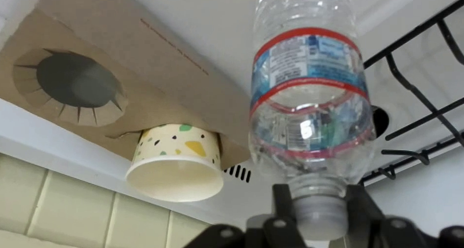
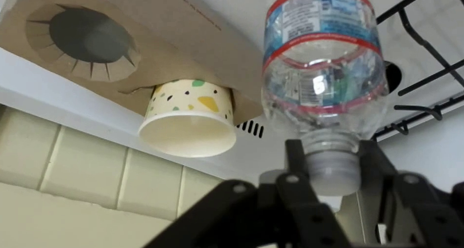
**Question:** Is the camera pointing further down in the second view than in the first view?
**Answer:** Yes

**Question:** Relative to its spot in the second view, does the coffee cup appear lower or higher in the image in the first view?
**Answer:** Lower

